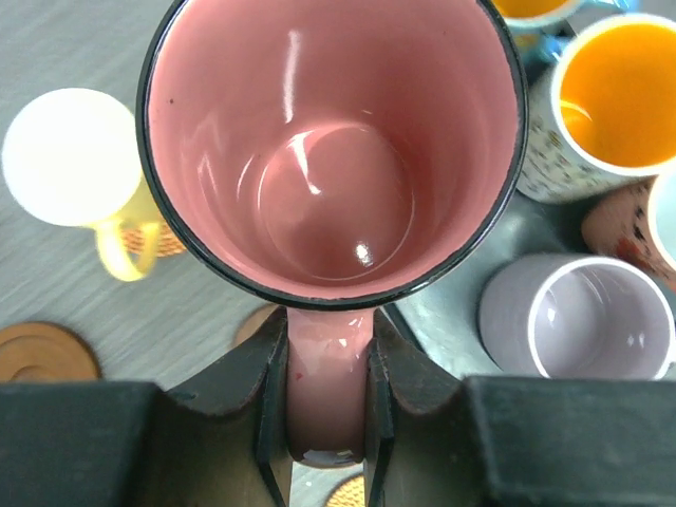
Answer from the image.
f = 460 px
depth from camera for the point at (394, 143)
[mm] Tell me briefly.
145 mm from the camera.
I'd like the distance from the camera to the point at (150, 245). [mm] Tell me briefly.
322 mm or so.
How much distance separates the camera from the point at (640, 248) in mm? Tell me briefly.
Depth: 277 mm.
Which would the camera see as farther away: the point at (157, 239) or the point at (492, 63)? Answer in a sentence.
That's the point at (157, 239).
